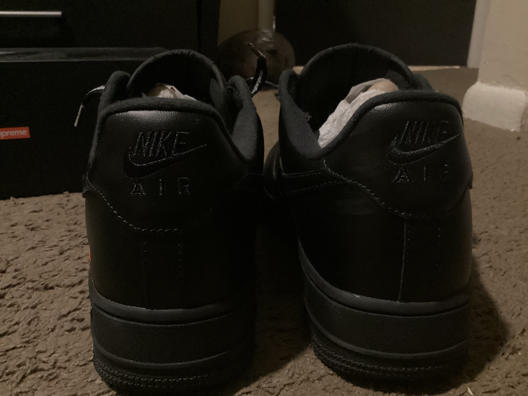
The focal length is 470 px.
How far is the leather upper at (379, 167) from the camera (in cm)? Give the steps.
Edge pixels: (367, 46), (367, 297)
Physical size ≈ 17.3 cm
Size in the image = 297 - 46 = 251 px
Depth = focal length * physical size / size in the image = 470 * 17.3 / 251 = 32.4 cm
